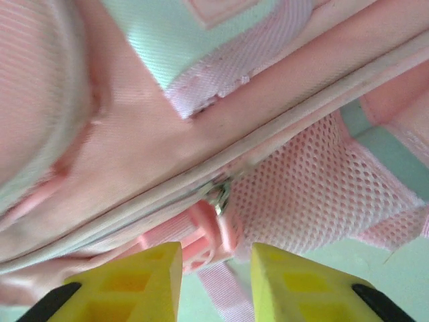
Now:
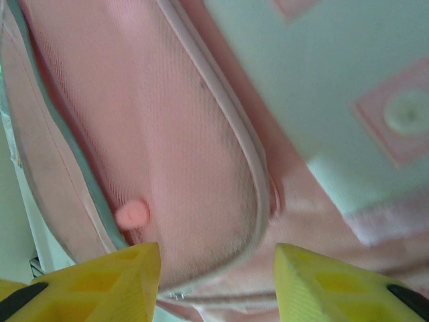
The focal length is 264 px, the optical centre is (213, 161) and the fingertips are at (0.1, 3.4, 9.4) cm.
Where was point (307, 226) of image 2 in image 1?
[136, 119]
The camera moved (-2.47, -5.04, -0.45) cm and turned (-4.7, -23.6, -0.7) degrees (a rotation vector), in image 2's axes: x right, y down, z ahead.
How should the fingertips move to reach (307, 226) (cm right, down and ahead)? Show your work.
Match in image 1: (136, 119)
Lens distortion: small
Without the rotation = (136, 119) rotated by (4.7, 23.6, 0.7) degrees = (247, 98)
Parallax in y = 98 − 226 = -128 px
Pixels from centre = 98 − 161 = -63 px
Depth = (focal length × move down − pixels from centre × move ahead) / parallax = (264 × (-5.04) − (-63) × (-0.45)) / (-128) = (-1330.56 − 28.35) / (-128) = -1358.91 / (-128) = 10.6 cm
Right of the camera = (x − centre x) × depth / focal length = (307 − 213) × 10.6 / 264 = 3.8 cm
Down from the camera = (y − centre y) × depth / focal length = (226 − 161) × 10.6 / 264 = 2.6 cm
Offset = (right, down, depth) − fingertips = (3.8, 2.6, 10.6) − (0.1, 3.4, 9.4) = (3.7, -0.8, 1.2) cm
Would the fingertips close on that exact spot? maybe
